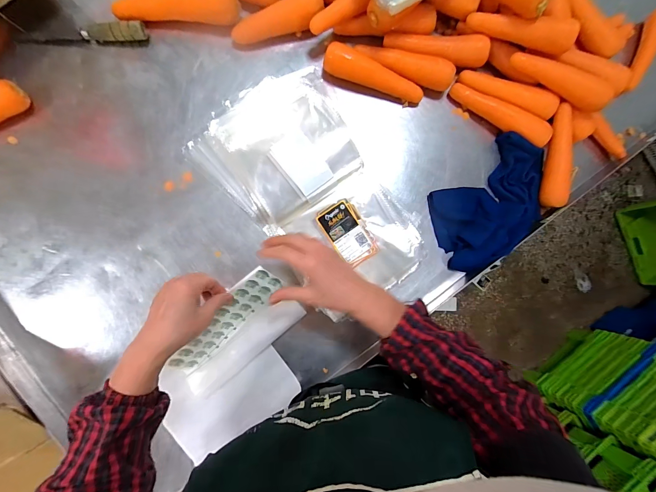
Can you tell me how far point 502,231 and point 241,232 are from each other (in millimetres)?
470

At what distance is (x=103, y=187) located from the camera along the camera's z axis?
1.741 feet

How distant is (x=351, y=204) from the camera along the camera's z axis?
0.54 metres

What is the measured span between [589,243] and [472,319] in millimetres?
1168

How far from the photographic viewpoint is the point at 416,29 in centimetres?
55.9

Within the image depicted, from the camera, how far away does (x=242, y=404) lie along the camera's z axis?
530mm

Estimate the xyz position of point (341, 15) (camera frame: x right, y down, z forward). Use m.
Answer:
(0.025, -0.394, 0.527)

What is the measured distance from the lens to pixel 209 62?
0.55m

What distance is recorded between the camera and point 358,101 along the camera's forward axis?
0.57 metres

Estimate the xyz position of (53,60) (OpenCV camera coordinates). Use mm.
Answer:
(-453, -307, 530)

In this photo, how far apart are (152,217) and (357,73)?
442 mm

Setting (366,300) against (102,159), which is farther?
(102,159)

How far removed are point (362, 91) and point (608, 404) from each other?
1.57m

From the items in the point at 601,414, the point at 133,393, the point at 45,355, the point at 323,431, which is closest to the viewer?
the point at 323,431

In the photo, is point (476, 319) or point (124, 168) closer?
point (124, 168)

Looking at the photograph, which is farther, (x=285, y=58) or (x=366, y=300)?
(x=285, y=58)

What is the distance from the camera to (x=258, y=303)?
49.2cm

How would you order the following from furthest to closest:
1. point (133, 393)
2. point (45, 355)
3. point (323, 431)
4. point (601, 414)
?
1. point (601, 414)
2. point (45, 355)
3. point (133, 393)
4. point (323, 431)

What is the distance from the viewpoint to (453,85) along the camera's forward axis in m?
0.58

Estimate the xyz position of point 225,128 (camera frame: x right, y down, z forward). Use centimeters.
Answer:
(-17.3, -19.9, 53.1)

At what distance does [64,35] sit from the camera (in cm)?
53.3

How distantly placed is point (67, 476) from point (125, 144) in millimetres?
464

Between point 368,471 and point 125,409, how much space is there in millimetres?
252
